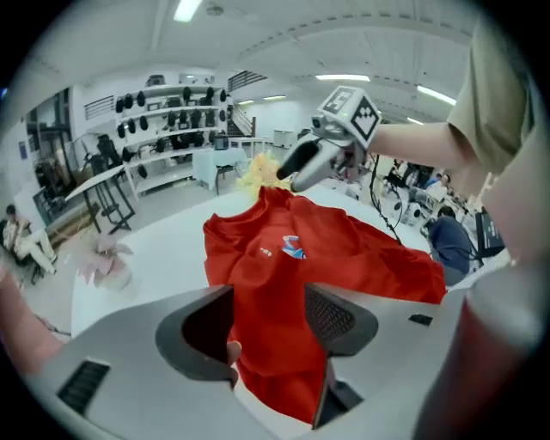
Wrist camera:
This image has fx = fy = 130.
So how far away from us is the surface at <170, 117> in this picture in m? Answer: About 1.479 metres
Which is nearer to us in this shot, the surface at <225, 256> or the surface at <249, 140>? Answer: The surface at <225, 256>
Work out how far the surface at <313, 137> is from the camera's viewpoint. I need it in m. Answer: About 0.211 metres
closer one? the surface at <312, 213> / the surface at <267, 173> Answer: The surface at <312, 213>
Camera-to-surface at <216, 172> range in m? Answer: About 1.757 metres
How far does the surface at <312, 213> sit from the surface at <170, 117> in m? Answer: About 2.757 metres
